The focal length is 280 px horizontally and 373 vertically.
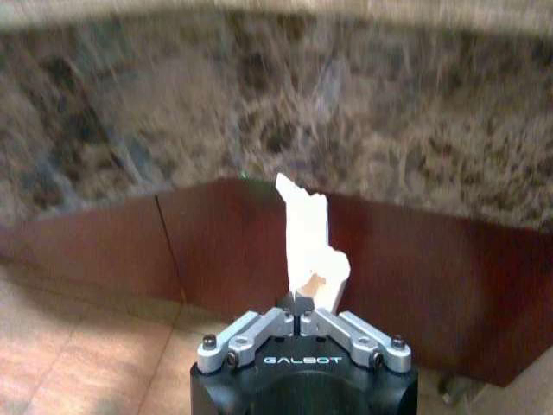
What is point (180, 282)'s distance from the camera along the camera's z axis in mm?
650

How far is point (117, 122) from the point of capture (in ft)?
1.101

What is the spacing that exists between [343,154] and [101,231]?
53.9 centimetres

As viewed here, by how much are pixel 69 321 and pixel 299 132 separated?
0.898 metres

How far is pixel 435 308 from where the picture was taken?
1.715 ft

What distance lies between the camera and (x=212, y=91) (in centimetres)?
33.3

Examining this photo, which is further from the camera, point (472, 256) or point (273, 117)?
point (472, 256)

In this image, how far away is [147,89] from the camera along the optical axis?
1.054 ft

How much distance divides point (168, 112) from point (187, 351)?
62.5 centimetres

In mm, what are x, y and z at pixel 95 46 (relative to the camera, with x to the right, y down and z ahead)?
(-185, -127, 282)

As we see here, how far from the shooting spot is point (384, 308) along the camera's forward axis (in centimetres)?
55.3

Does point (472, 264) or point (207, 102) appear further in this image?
point (472, 264)

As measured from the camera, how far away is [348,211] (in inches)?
17.77

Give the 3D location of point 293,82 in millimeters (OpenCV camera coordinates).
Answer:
(17, -111, 317)

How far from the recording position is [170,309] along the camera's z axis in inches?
34.82

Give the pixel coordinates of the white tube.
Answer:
[309,246]

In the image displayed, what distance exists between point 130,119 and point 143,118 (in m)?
0.014

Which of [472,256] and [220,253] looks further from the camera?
[220,253]
